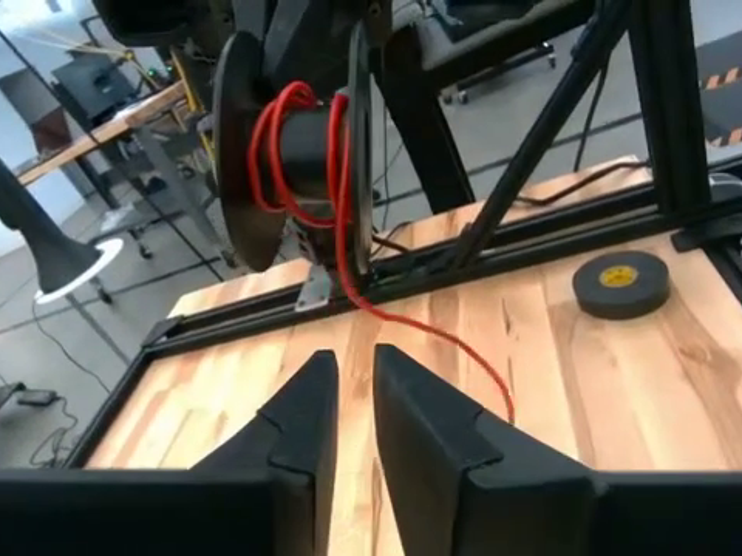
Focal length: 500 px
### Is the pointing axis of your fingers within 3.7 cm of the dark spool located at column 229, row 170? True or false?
False.

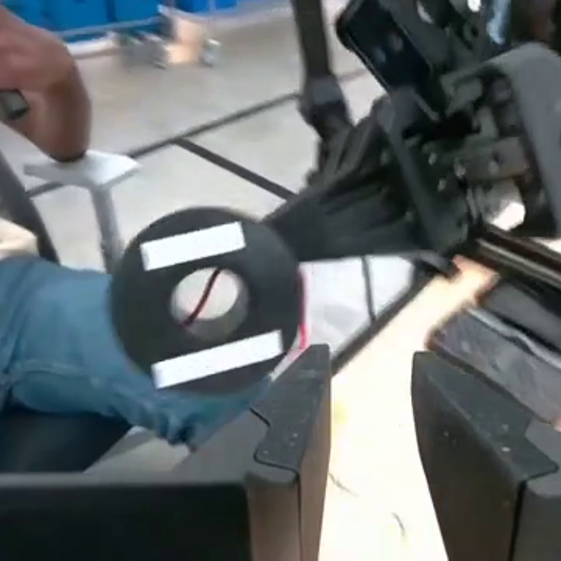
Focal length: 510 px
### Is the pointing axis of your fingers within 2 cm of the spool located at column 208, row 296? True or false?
False.

